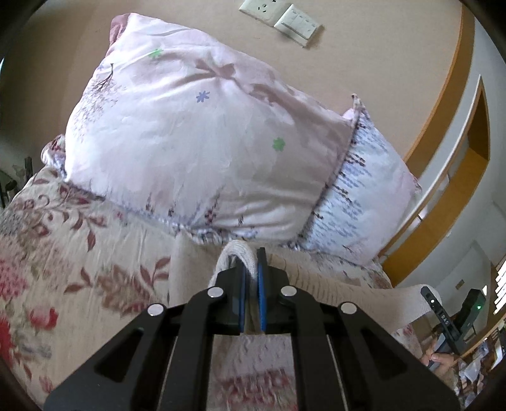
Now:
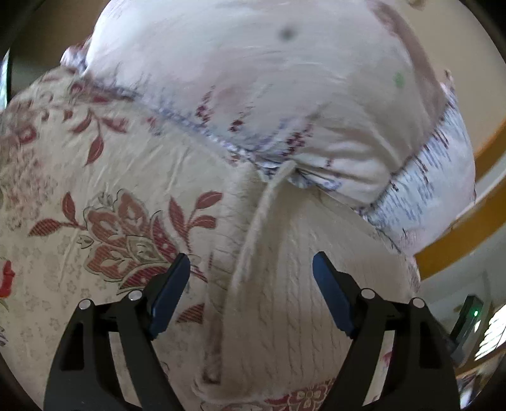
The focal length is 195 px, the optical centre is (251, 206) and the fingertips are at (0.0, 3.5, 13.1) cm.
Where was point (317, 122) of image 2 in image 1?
[219, 199]
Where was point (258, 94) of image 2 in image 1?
[177, 192]
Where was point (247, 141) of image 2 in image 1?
[181, 220]
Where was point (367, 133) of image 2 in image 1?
[262, 194]
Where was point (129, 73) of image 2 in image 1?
[99, 186]
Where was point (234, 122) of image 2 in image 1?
[169, 211]
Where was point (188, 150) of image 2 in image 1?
[146, 233]
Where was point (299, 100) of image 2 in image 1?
[203, 190]
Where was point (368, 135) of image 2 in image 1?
[264, 194]
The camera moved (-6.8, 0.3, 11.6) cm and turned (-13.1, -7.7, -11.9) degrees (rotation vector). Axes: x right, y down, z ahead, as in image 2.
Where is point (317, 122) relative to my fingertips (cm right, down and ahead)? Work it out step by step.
Match in image 1: (219, 199)
Lens distortion: too large to triangulate
Estimated depth ~ 18.3 cm
Right of the camera ~ 6.9 cm
Down from the camera ~ -8.9 cm
From the fingertips = (right, down, depth) - fingertips = (6.9, -8.9, 18.3) - (0.0, 3.5, 13.1) = (6.9, -12.4, 5.2) cm
Between the fingers? no
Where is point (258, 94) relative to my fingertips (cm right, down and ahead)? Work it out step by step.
Match in image 1: (177, 192)
Lens distortion: too large to triangulate
Estimated depth ~ 16.1 cm
Right of the camera ~ 0.7 cm
Down from the camera ~ -10.6 cm
From the fingertips = (right, down, depth) - fingertips = (0.7, -10.6, 16.1) - (0.0, 3.5, 13.1) = (0.7, -14.1, 3.0) cm
Between the fingers? no
